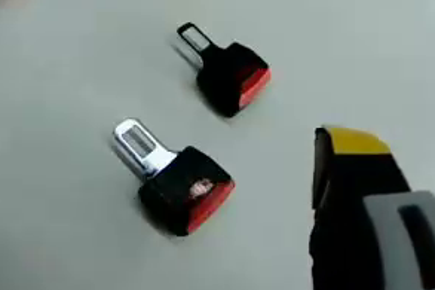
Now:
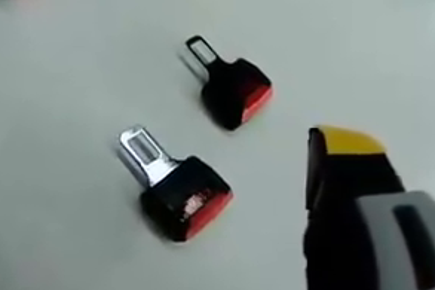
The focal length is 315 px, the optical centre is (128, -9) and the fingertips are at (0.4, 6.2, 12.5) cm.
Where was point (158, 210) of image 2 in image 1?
[157, 204]
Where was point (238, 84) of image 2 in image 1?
[234, 69]
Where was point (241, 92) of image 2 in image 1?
[237, 78]
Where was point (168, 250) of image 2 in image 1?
[169, 245]
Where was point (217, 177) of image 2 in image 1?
[216, 167]
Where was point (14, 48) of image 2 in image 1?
[4, 48]
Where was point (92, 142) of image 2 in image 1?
[87, 137]
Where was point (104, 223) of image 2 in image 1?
[102, 219]
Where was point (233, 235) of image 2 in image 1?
[236, 227]
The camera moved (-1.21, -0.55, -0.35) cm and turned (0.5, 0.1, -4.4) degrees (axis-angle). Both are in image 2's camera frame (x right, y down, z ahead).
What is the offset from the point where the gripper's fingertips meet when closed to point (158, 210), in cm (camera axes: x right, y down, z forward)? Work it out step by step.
Same point in image 1: (157, 204)
Lens distortion: too large to triangulate
Depth ≈ 16.4 cm
Right of the camera ≈ 1.9 cm
Down from the camera ≈ 13.8 cm
Offset = (right, down, depth) − fingertips = (1.9, 13.8, 16.4) − (0.4, 6.2, 12.5) = (1.5, 7.6, 3.9) cm
Between the fingers? no
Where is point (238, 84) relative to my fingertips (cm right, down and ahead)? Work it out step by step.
Same point in image 1: (234, 69)
Lens distortion: too large to triangulate
Depth ≈ 23.3 cm
Right of the camera ≈ 8.8 cm
Down from the camera ≈ 7.4 cm
Offset = (right, down, depth) − fingertips = (8.8, 7.4, 23.3) − (0.4, 6.2, 12.5) = (8.4, 1.2, 10.8) cm
Between the fingers? no
